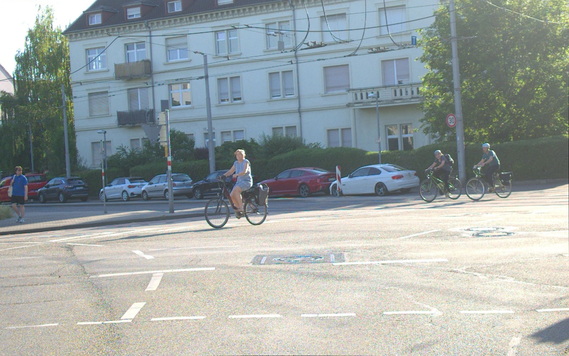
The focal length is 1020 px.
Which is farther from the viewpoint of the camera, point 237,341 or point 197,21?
point 197,21

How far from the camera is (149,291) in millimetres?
11528

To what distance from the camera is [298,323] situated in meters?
9.10

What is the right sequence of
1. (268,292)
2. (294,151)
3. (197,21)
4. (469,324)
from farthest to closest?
(197,21) > (294,151) > (268,292) > (469,324)

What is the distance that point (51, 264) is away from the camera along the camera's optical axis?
15126 mm

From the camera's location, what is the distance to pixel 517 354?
763 centimetres

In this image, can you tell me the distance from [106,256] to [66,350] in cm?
780

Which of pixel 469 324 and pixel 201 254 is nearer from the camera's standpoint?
pixel 469 324

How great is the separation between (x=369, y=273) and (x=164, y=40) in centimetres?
6726

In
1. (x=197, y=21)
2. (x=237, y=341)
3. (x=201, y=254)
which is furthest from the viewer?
(x=197, y=21)

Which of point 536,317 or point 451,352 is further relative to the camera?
point 536,317

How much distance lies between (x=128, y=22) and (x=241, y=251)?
66.0 meters

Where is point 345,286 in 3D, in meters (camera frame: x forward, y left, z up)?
(11.40, -0.71, -1.25)

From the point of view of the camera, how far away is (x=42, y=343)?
863 cm

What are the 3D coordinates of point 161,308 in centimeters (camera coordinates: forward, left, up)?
(1026, 122, -134)

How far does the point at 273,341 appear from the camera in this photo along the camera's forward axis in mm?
8288

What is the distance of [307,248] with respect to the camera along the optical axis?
52.2 ft

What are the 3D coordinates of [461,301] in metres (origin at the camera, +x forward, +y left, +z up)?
(10.18, -1.80, -1.26)

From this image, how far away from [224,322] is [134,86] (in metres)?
71.5

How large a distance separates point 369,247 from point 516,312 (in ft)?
19.5

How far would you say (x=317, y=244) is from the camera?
16588mm

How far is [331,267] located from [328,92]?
58210 millimetres

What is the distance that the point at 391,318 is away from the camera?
30.3 ft
